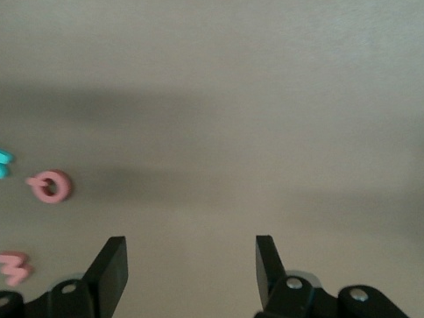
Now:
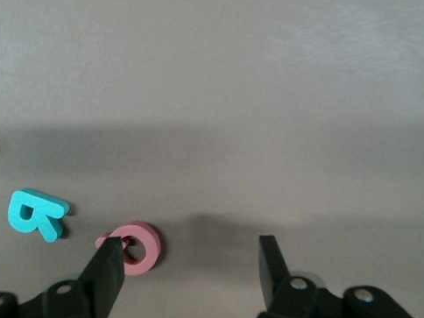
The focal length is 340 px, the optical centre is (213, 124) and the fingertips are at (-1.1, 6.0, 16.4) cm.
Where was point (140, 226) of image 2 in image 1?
[56, 172]
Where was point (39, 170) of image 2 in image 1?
out of view
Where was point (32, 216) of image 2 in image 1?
out of view
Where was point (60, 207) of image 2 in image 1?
[6, 156]
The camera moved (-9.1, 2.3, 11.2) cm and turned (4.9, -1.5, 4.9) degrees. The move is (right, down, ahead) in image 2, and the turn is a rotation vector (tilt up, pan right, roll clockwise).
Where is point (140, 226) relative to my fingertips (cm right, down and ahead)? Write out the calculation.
In image 1: (56, 172)
Lens distortion: small
Without the rotation = (56, 172) rotated by (-4.9, 1.5, -4.9) degrees = (70, 214)
Shift in x = 70 - 140 = -70 px
Pixels from centre = 70 - 213 = -143 px
Depth = (focal length * move right - pixels from centre * move ahead) / shift = (340 * (-9.1) - (-143) * 11.2) / (-70) = (-3094 - (-1601.6)) / (-70) = -1492.4 / (-70) = 21.3 cm
Right of the camera = (x - centre x) * depth / focal length = (140 - 213) * 21.3 / 340 = -4.6 cm
Down from the camera = (y - centre y) * depth / focal length = (226 - 124) * 21.3 / 340 = 6.4 cm
From the fingertips = (right, down, depth) - fingertips = (-4.6, 6.4, 21.3) - (-1.1, 6.0, 16.4) = (-3.5, 0.4, 4.9) cm
If I closed now, would that point be between the fingertips? no
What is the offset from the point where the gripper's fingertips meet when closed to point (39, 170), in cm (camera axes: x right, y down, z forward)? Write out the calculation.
In image 1: out of view, so can't triangulate
Estimated depth ~ 21.2 cm
Right of the camera = (x - centre x) * depth / focal length = (39 - 213) * 21.2 / 340 = -10.8 cm
Down from the camera = (y - centre y) * depth / focal length = (170 - 124) * 21.2 / 340 = 2.9 cm
From the fingertips = (right, down, depth) - fingertips = (-10.8, 2.9, 21.2) - (-1.1, 6.0, 16.4) = (-9.7, -3.1, 4.8) cm
If I closed now, would that point be between the fingertips? no
